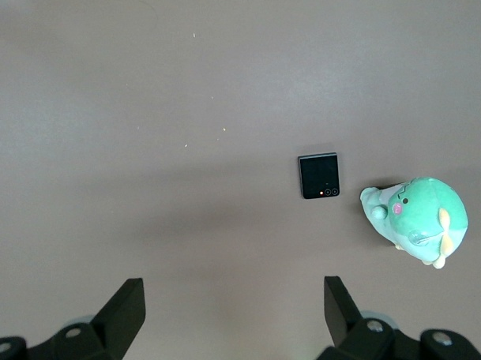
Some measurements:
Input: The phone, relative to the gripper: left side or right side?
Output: right
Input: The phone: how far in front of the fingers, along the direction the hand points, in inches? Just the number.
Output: 16.7
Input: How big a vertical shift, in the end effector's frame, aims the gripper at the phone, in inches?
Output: up by 0.7
